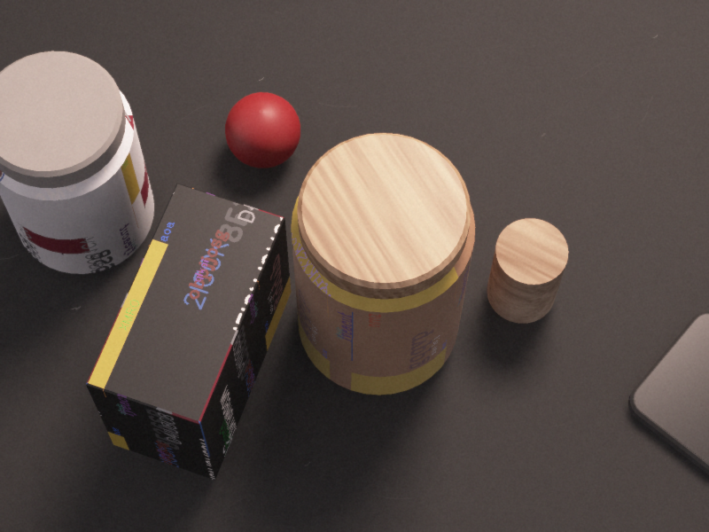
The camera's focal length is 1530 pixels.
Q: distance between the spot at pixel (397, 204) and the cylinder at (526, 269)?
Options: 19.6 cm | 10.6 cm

10.6 cm

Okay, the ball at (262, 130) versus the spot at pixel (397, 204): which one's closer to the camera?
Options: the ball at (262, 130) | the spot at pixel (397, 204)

the spot at pixel (397, 204)

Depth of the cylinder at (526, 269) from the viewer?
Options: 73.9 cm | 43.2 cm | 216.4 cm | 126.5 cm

73.9 cm

